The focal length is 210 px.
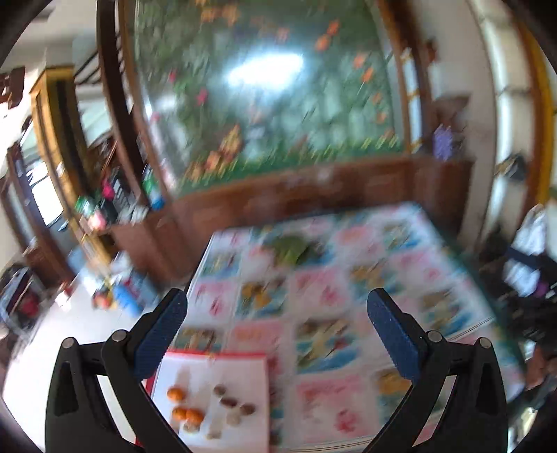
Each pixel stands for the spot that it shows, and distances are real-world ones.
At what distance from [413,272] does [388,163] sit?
3.566 ft

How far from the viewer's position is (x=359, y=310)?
44.2 cm

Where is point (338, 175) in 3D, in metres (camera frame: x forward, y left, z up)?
(1.361, -0.412, 0.366)

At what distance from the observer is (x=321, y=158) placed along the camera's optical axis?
1397 millimetres

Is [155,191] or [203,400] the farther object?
[155,191]

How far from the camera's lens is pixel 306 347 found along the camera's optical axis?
1.299 ft

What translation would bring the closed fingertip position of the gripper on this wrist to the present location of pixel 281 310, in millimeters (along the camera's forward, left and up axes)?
(363, -13, -160)

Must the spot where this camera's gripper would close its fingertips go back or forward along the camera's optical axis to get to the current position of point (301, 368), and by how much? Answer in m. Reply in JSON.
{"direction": "forward", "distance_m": 0.228}

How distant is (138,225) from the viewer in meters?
1.350

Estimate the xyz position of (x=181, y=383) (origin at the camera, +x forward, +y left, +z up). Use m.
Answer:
(0.336, 0.202, -0.327)

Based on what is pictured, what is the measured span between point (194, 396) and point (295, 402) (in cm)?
20.2

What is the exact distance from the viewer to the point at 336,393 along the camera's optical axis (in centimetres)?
29.4

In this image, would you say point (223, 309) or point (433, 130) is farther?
point (433, 130)

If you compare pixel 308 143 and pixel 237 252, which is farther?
pixel 308 143

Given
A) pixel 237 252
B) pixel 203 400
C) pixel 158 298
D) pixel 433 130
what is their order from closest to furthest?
pixel 203 400, pixel 237 252, pixel 433 130, pixel 158 298

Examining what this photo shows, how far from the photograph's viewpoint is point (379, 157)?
52.69 inches

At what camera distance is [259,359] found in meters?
0.384

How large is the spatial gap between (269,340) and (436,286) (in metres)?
0.436

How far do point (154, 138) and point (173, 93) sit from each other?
352 millimetres

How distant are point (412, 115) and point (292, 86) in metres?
0.958

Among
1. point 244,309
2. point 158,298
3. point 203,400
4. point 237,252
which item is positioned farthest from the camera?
point 158,298

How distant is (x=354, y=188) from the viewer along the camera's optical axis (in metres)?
1.417

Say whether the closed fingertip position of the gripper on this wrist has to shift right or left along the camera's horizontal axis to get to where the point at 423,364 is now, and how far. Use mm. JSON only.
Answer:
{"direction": "right", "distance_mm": 52}

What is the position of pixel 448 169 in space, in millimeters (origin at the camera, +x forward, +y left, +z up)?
(1144, -1259, 438)

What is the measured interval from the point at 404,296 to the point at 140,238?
1.678m

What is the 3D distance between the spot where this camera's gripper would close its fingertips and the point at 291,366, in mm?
335

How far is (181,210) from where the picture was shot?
1482 mm
